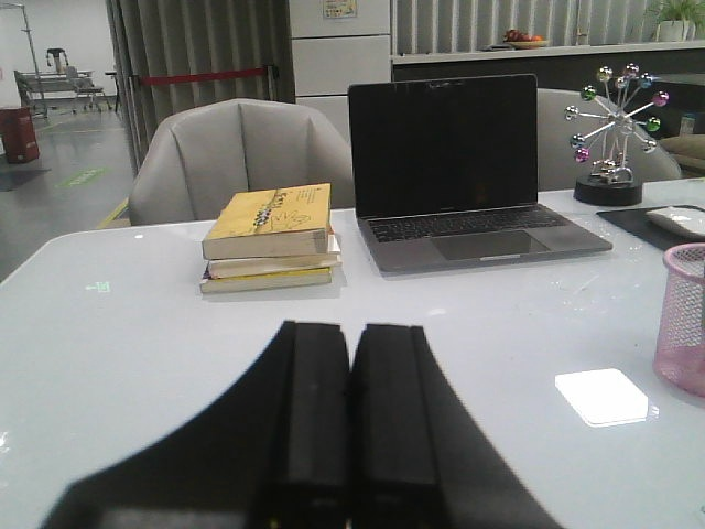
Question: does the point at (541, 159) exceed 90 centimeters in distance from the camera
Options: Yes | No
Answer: Yes

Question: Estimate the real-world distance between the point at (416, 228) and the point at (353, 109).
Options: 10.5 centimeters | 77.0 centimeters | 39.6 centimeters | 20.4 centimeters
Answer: 20.4 centimeters

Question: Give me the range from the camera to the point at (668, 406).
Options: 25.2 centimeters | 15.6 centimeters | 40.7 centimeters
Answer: 40.7 centimeters

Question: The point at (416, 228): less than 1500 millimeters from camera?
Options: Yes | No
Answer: Yes

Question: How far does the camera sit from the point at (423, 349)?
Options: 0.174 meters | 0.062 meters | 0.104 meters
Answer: 0.104 meters

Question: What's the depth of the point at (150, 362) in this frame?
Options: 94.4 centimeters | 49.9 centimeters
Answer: 49.9 centimeters

